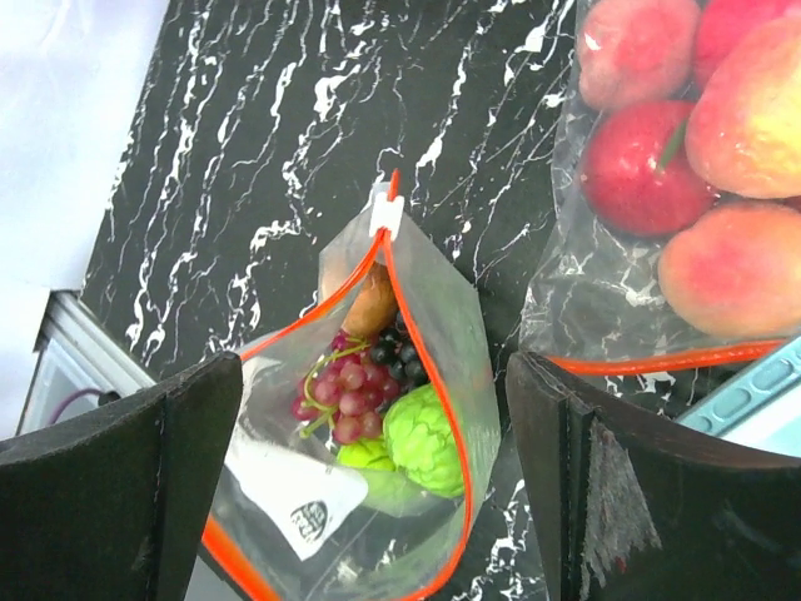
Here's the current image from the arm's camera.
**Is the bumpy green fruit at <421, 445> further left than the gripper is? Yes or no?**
no

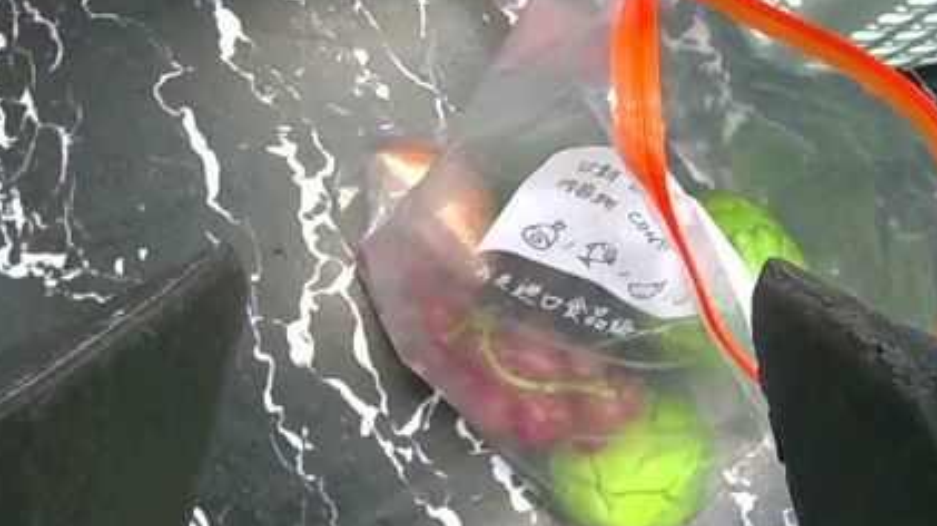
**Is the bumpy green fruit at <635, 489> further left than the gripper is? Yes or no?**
no

